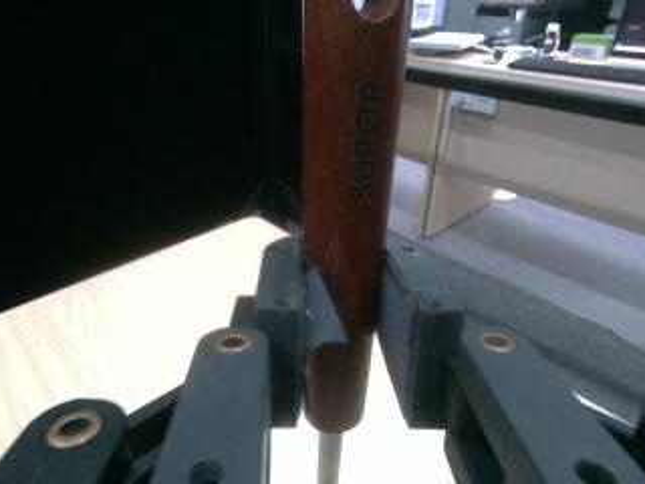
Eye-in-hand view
**What's the z-distance of the dark red-brown wooden handle at 353,182 from the camera? Answer in a sentence.**
Seen from the camera, the dark red-brown wooden handle at 353,182 lies at a depth of 0.3 feet.

**Which object lies further away from the lens, the surface at 430,234 or the surface at 134,162? Answer in a sentence.**
Of the surface at 430,234 and the surface at 134,162, the one sitting further away is the surface at 430,234.

**Estimate how far from the lens the surface at 525,156 is. Answer in a sentence.**
The surface at 525,156 has a depth from the camera of 5.0 feet.

**How far away does the surface at 121,124 sit from the point where this was shot? Answer in a sentence.**
The camera sees the surface at 121,124 at a depth of 3.8 feet.

**How far away from the viewer does the surface at 146,75 sit? Answer in a sentence.**
The range from the camera to the surface at 146,75 is 3.8 feet.

